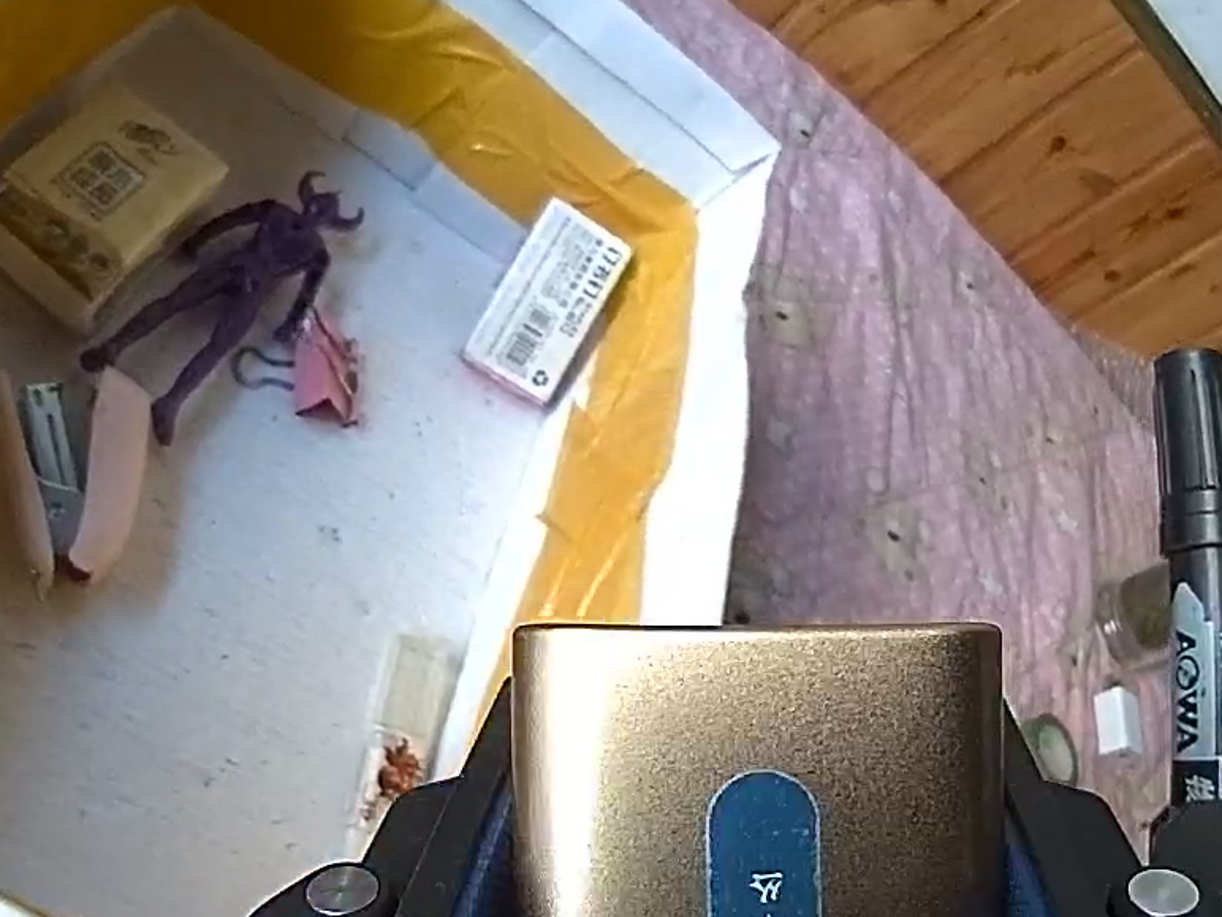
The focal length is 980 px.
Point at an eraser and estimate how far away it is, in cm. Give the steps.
Pixel: (548, 304)
Endpoints: (505, 386), (592, 221)
Apparent size = sqrt((592 - 505)**2 + (386 - 221)**2) = 187 px
Actual size ~ 6.9 cm
Depth = focal length * actual size / apparent size = 980 * 6.9 / 187 = 36.2 cm
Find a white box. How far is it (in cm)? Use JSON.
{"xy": [711, 289], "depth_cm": 30.9}
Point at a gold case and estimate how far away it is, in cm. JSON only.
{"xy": [759, 875], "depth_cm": 8.3}
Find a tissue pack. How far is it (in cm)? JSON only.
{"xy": [102, 201], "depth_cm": 23.9}
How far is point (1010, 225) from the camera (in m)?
0.771
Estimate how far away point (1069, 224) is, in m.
0.761
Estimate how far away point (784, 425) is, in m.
0.477
